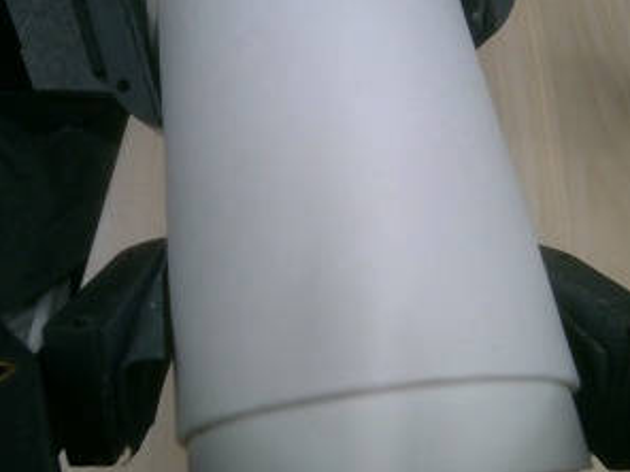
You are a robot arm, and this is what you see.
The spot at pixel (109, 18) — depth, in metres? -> About 0.122 m
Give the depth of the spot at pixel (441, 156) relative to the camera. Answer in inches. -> About 2.7 in
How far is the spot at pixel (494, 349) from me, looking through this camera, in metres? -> About 0.061 m
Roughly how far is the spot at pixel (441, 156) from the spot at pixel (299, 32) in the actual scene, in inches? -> About 1.1 in
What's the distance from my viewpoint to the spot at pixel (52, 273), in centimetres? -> About 27.5 cm
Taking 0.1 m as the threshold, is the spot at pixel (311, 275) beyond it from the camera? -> No
